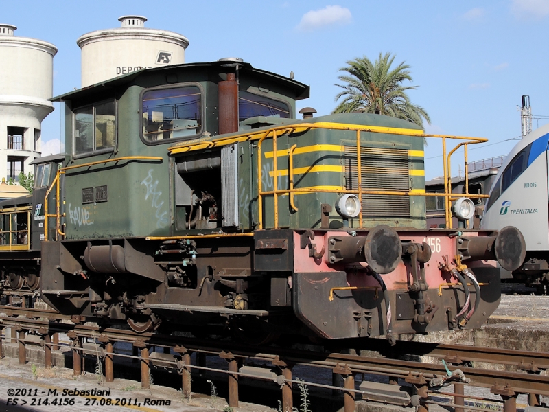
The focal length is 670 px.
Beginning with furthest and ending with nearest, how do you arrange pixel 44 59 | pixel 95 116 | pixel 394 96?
1. pixel 44 59
2. pixel 394 96
3. pixel 95 116

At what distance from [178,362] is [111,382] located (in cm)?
166

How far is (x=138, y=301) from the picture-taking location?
952 cm

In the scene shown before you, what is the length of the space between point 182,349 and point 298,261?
2587 millimetres

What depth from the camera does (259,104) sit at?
942cm

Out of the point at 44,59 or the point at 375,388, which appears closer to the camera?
the point at 375,388

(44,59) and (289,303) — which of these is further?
(44,59)

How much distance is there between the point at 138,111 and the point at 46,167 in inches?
348

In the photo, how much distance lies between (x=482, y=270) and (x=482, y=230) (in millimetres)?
498

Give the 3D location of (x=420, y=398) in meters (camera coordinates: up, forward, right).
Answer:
(-1.80, 6.31, 1.37)

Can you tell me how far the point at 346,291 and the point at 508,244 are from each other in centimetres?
198

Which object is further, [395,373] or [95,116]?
[95,116]

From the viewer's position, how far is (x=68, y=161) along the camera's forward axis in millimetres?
10391

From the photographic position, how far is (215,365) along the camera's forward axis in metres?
10.1

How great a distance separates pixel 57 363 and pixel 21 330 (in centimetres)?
82

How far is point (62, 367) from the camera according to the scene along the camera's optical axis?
11164 millimetres

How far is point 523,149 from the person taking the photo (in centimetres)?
1709

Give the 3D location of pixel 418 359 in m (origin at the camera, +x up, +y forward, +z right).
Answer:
(-2.12, 9.31, 2.00)

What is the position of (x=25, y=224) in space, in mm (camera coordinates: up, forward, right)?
(-557, 20641, -7645)

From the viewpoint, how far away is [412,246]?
7.09 m

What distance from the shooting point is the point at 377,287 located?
282 inches

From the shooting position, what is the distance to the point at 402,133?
7.95 m

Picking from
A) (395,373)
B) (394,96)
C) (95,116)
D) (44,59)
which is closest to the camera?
(395,373)
